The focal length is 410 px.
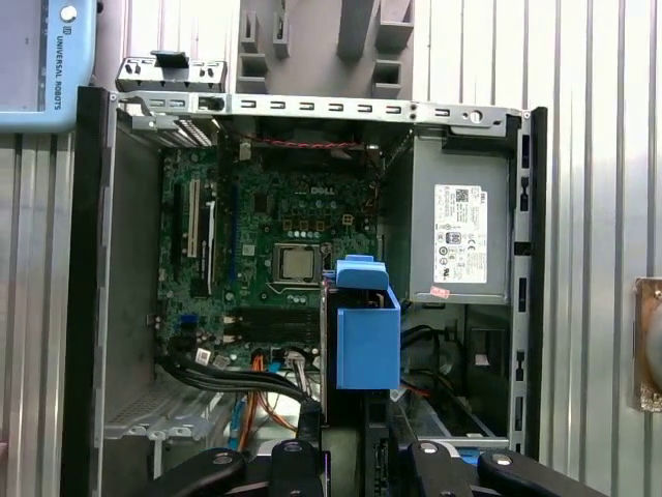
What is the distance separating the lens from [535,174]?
0.315 meters

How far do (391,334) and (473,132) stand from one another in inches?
9.40

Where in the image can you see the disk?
[365,330]

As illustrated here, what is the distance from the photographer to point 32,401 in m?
0.467

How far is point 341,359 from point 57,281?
0.471 meters

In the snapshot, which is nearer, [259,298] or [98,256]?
[98,256]

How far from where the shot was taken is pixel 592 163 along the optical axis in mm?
491

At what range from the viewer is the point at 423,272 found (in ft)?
1.060

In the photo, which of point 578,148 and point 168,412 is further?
point 578,148

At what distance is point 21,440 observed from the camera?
0.467 metres

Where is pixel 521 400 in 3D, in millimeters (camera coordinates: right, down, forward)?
(147, 113, 313)

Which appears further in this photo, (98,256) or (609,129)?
(609,129)

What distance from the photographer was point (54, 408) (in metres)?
0.468

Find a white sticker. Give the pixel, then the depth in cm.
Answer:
(461,232), 32.5 cm

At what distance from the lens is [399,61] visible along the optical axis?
1.432ft

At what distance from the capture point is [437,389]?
0.448 metres

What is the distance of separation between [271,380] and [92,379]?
6.15 inches

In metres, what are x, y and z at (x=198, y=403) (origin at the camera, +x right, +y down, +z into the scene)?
(-0.128, 0.144, 0.391)

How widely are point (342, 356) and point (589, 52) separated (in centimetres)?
55.7
